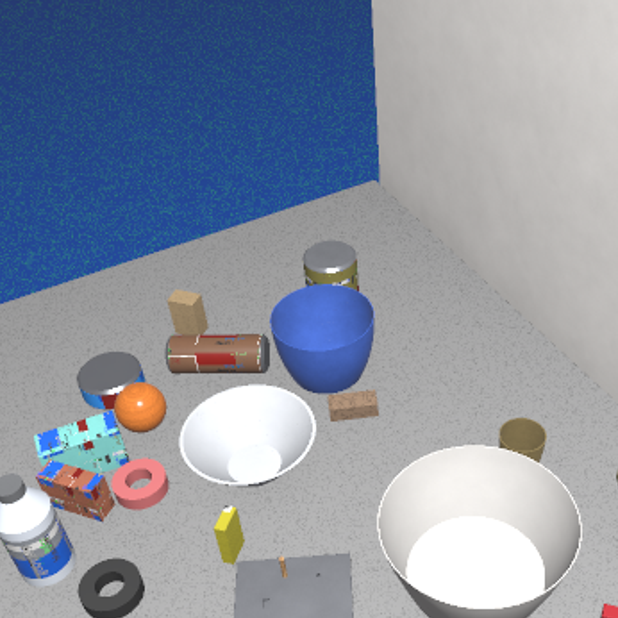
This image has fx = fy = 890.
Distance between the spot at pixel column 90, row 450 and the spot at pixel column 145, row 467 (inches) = 2.7
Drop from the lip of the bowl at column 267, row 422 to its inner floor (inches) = 2.2
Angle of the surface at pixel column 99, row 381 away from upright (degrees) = 89
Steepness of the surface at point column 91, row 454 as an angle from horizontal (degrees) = 90
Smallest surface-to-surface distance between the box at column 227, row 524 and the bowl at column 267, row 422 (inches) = 1.1
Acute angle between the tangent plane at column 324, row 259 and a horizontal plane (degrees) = 2
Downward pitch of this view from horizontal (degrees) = 39
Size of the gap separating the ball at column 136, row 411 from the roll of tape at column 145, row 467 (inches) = 1.8
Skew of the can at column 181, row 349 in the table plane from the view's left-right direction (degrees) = 6
